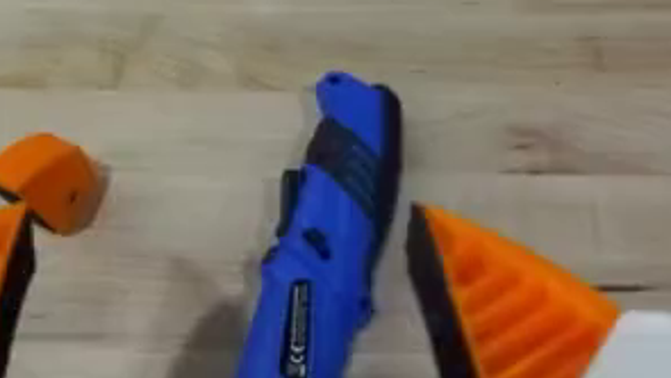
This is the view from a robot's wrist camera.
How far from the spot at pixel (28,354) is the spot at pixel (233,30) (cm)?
Estimated: 20.5 cm.
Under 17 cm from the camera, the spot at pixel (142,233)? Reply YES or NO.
NO
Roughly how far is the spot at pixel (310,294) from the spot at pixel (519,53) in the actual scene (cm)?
Around 18.5 cm, point to point.
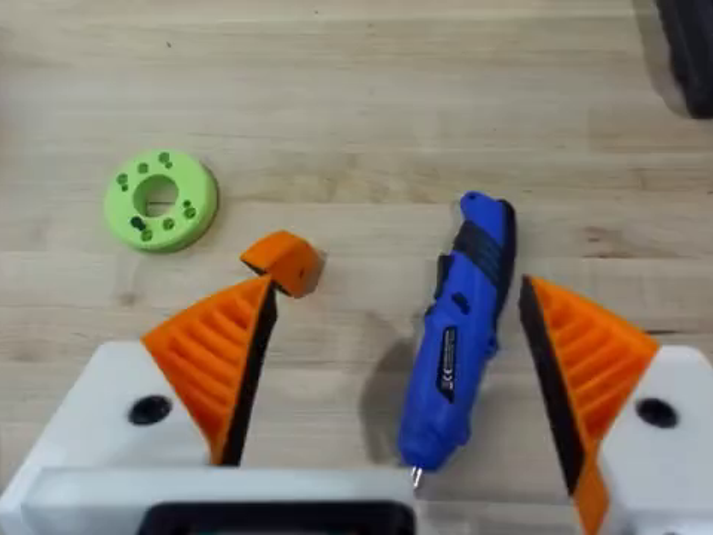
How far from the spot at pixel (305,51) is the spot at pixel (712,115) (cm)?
Estimated: 35.9 cm.
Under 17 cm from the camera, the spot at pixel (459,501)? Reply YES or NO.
NO
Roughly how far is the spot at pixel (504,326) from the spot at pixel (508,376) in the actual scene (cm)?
Around 3.8 cm, point to point.
